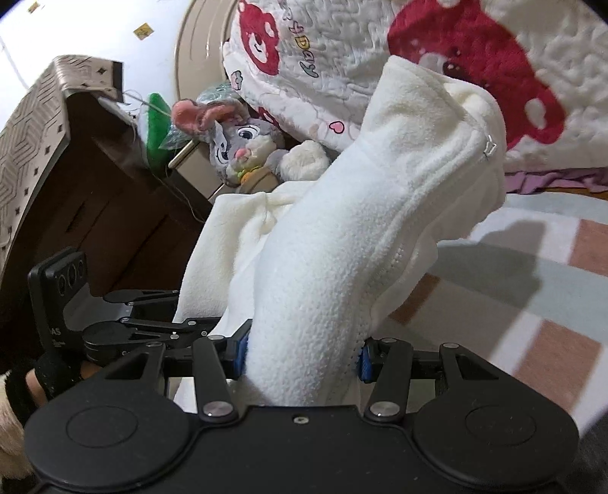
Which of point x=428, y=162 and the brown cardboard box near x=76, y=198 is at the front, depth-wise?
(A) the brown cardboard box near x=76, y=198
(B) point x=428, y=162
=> (B)
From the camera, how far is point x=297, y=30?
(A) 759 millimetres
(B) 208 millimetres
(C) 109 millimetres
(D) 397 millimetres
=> (D)
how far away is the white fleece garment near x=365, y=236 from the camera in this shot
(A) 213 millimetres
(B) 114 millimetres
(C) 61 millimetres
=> (B)
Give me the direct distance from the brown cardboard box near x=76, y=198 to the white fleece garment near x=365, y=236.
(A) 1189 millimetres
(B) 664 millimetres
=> (B)
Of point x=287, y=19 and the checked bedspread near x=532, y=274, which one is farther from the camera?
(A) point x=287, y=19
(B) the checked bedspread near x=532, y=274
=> (A)
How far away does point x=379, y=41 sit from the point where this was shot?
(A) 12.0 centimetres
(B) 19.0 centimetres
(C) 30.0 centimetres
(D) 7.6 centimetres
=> (C)
